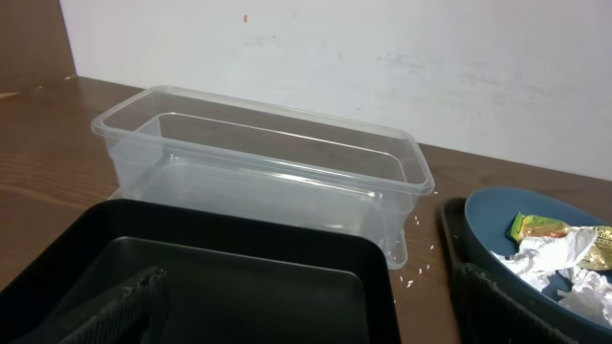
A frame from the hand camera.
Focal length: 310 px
Q: Determine the left-right offset of the dark-blue bowl-plate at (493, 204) from the fingertips. (Unit: mm) Tell me briefly.
A: Something like 241 millimetres right.
Q: Determine the axial distance between the fingertips and the black tray at (274, 283). (Unit: mm) Tell me briefly.
A: About 140 millimetres along the axis.
Q: Quick one: in the hand's frame, is the black tray at (274, 283) up or down from the tool line, and how far in mm? Answer in a sentence.
A: You need 144 millimetres down.
Q: Give me the side offset to the black tray at (274, 283), measured from the fingertips. (Unit: mm) Answer in a sentence.
A: It comes to 30 millimetres left.
